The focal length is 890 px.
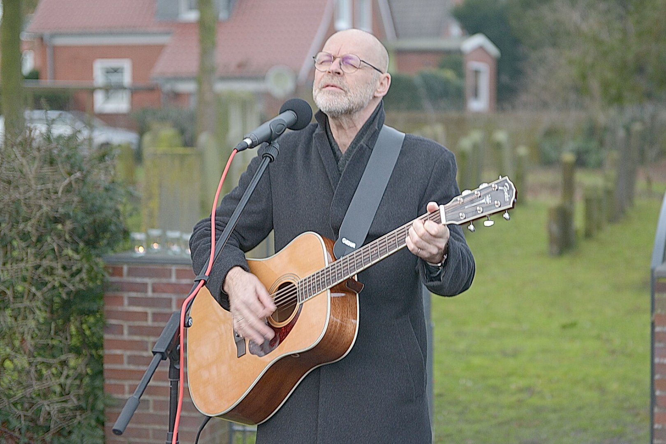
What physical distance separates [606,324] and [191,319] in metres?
6.09

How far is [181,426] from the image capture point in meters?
4.66

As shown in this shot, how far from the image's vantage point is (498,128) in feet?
72.0

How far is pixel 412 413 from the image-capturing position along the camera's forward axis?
310 centimetres

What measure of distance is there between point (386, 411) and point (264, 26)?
94.3ft

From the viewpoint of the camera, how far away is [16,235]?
166 inches

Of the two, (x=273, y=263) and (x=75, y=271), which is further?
(x=75, y=271)

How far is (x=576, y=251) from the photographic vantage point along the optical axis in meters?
11.8

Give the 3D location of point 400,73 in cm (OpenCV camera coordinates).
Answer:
(238, -525, 3142)

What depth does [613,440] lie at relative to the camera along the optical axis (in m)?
5.53

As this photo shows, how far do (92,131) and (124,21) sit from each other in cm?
2843

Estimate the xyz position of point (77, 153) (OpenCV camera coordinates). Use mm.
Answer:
(-1305, -348, 4535)

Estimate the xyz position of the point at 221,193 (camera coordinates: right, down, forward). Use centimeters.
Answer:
(-100, -25, 794)

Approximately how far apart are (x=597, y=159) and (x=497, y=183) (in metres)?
20.4

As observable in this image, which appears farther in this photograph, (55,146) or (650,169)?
(650,169)

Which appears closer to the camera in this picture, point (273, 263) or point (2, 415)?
point (273, 263)

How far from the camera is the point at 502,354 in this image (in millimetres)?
7488

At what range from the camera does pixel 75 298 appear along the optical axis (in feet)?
15.0

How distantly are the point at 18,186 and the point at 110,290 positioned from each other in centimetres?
77

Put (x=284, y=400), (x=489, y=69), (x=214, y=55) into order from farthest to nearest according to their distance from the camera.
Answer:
(x=489, y=69), (x=214, y=55), (x=284, y=400)

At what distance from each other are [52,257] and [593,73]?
8649mm

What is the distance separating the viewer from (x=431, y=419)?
17.4 feet

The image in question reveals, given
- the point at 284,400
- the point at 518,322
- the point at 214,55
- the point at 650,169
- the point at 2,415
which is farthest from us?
the point at 650,169
